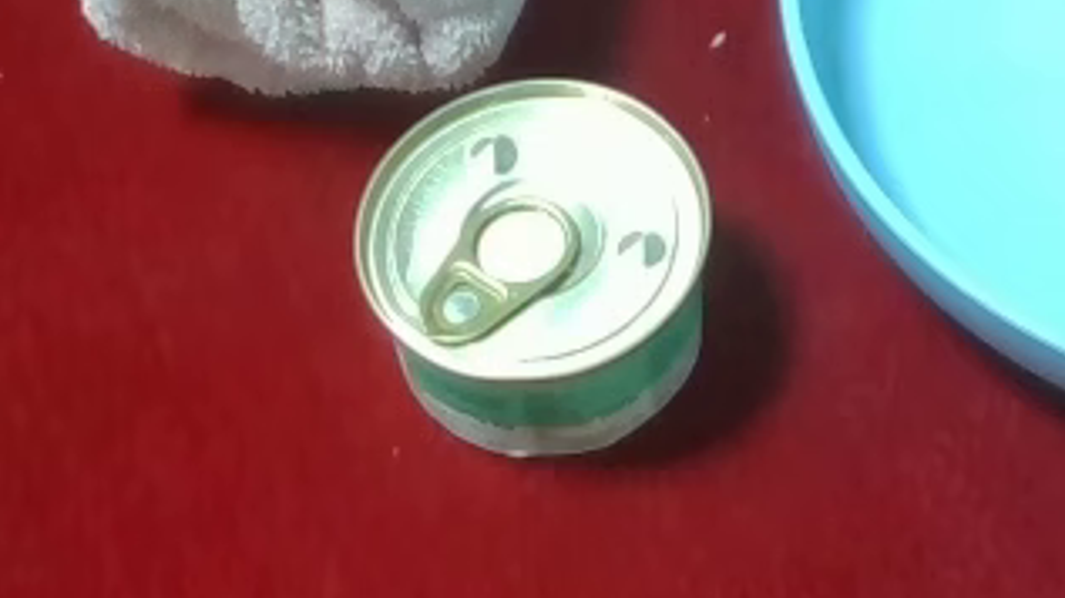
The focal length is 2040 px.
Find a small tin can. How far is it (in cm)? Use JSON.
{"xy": [539, 223], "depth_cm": 38.7}
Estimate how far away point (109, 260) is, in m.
0.45
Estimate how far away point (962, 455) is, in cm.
39.6
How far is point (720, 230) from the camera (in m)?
0.43
